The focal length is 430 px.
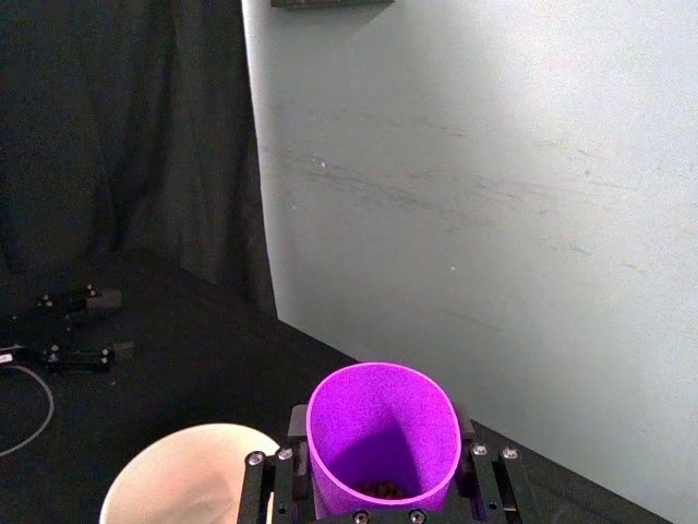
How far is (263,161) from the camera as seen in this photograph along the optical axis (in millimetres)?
1014

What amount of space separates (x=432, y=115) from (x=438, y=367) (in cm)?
48.8

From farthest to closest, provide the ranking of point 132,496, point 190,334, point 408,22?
point 408,22
point 190,334
point 132,496

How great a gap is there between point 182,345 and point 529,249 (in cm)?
54.8

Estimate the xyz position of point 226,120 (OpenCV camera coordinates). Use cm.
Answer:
(-25.5, -29.7, 89.5)

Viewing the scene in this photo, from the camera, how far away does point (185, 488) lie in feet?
1.200

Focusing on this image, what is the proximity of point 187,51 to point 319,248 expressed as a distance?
481 millimetres

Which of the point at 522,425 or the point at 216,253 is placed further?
the point at 216,253

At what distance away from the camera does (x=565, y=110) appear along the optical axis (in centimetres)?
59.8

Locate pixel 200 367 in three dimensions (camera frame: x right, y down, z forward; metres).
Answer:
(-0.195, 0.138, 0.564)

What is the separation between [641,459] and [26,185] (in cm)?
113.9

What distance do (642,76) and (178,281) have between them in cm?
76.6

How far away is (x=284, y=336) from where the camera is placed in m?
0.627

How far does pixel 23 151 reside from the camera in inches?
29.13

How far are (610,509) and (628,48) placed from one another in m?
0.530

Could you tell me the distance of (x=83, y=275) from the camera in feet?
2.580

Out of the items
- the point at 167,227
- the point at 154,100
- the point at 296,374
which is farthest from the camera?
the point at 167,227

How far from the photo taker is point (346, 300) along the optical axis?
0.982 meters

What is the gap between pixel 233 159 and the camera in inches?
36.17

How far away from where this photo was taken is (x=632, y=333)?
63.0 cm

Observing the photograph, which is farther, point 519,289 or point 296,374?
point 519,289

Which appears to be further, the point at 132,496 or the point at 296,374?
the point at 296,374

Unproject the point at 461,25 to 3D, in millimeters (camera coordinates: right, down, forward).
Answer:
(174, -363, 652)
